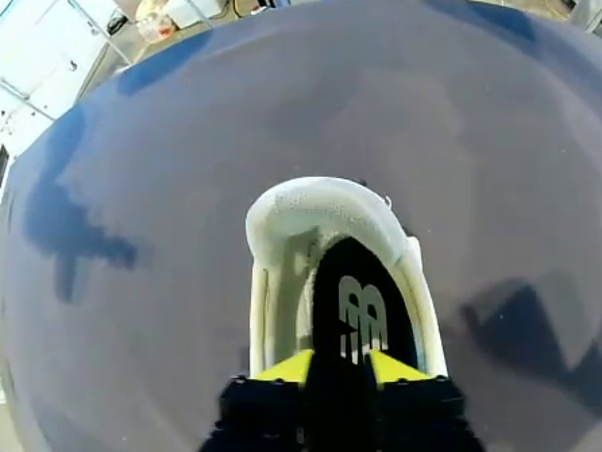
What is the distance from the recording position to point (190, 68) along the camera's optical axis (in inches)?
10.98

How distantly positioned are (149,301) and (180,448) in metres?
0.136

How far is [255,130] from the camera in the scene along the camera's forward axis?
0.230 metres

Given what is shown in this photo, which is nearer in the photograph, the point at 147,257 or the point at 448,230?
the point at 448,230

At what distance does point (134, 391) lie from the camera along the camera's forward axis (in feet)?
0.664

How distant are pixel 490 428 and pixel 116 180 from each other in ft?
1.341

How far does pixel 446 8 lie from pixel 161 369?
0.465m

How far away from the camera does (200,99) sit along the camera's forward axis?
0.847 feet

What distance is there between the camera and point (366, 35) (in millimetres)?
233

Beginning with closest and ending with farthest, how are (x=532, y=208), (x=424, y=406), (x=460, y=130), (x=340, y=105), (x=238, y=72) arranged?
(x=424, y=406) → (x=532, y=208) → (x=460, y=130) → (x=340, y=105) → (x=238, y=72)

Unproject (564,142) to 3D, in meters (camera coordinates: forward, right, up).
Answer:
(0.163, 0.228, 0.081)

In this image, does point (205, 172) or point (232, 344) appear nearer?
point (232, 344)

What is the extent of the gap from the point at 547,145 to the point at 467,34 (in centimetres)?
14.5

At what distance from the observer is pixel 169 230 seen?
227 millimetres

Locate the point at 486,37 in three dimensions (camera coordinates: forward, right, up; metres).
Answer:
(0.205, 0.185, 0.208)

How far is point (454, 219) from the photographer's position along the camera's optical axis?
0.175 meters

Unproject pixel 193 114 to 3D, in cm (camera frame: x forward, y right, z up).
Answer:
(25.5, -10.9, 11.1)

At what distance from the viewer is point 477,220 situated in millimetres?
170

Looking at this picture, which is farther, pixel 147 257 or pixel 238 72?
pixel 238 72

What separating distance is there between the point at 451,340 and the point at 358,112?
182 mm

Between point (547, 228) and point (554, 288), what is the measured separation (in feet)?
0.150

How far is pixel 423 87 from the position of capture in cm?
20.5

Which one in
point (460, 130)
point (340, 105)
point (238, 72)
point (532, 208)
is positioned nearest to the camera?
point (532, 208)
